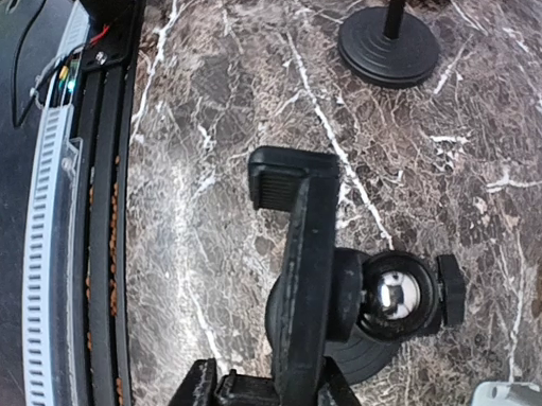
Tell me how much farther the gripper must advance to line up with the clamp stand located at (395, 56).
Roughly 30.1 cm
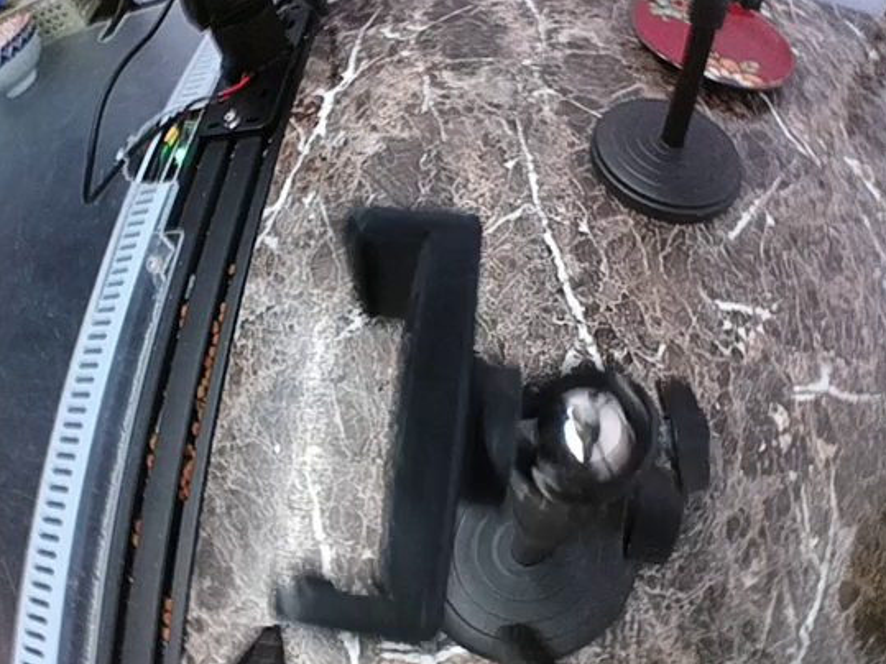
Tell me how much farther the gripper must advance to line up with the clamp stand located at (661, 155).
Roughly 29.8 cm
